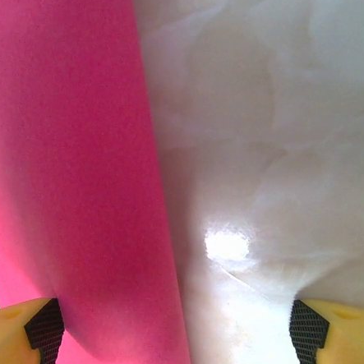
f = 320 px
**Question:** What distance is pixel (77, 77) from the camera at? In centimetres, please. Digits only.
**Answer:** 8.0

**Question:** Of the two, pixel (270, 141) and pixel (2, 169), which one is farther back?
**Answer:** pixel (2, 169)

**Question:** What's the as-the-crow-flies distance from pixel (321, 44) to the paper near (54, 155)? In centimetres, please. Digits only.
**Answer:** 7.1

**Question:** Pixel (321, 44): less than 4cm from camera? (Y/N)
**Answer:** N

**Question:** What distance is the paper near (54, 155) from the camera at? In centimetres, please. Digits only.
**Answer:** 8.9

